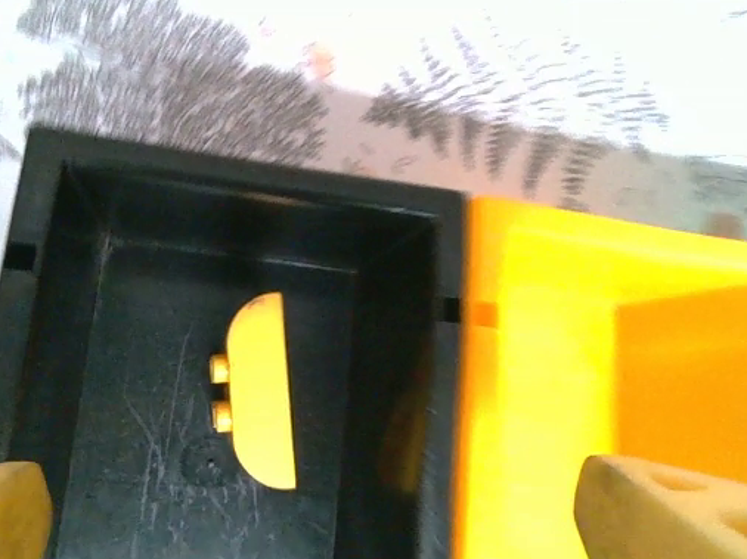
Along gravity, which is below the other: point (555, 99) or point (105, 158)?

point (555, 99)

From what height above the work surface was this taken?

22.4 cm

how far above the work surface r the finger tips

12.8 cm

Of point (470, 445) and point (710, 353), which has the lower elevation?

point (710, 353)

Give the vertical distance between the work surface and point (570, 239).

7.9 cm

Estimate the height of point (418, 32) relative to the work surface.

0.0 cm

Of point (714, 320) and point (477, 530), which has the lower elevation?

point (714, 320)

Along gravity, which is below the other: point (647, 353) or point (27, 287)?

point (647, 353)

